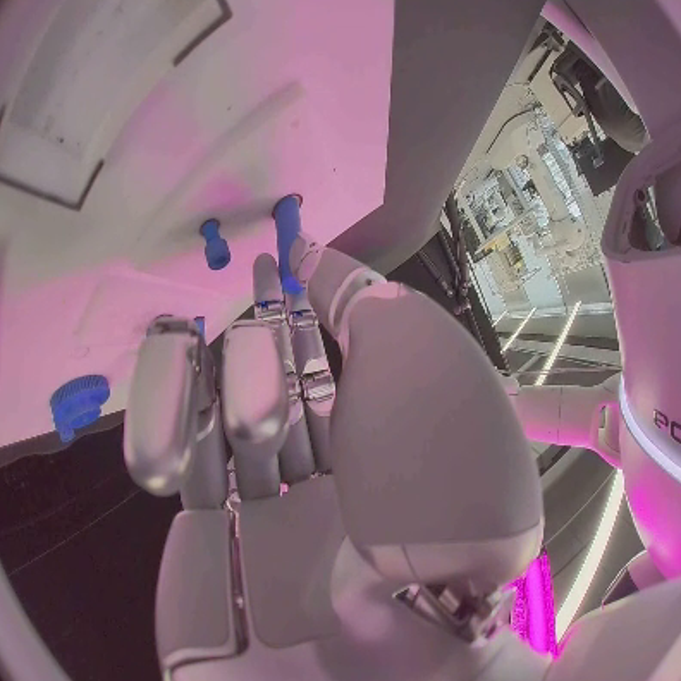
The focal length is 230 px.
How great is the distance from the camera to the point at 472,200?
98.35 inches

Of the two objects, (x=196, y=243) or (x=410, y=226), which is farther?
(x=410, y=226)

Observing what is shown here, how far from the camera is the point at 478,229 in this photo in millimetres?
2537

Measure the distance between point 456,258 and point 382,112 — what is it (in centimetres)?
59.7

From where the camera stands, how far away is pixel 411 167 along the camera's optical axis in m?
0.199

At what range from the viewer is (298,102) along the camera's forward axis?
0.084m

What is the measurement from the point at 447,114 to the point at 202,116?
0.185 meters

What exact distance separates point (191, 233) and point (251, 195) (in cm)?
3.7

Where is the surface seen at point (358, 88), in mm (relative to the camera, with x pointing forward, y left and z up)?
(94, -8, 105)

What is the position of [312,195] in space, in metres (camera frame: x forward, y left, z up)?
(0.151, 0.021, 0.081)

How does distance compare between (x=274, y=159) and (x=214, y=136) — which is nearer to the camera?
(x=214, y=136)

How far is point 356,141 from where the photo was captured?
0.426 ft

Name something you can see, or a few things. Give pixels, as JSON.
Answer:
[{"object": "blue peg", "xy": [289, 243]}]

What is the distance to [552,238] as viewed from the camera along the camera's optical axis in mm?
2015

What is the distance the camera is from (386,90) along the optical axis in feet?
0.336

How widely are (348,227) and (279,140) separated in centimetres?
14.7

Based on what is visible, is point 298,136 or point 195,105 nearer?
point 195,105

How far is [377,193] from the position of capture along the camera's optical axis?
20.8 centimetres
